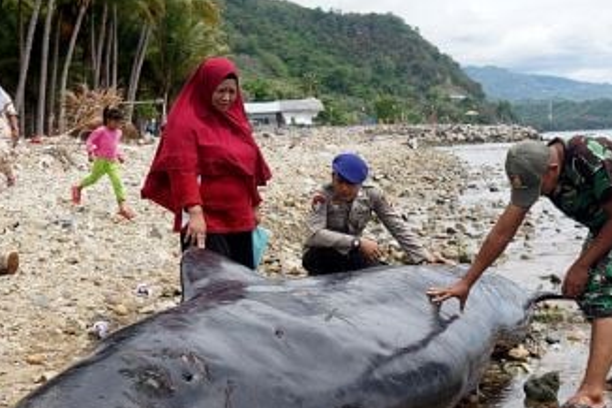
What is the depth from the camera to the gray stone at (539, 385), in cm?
610.2
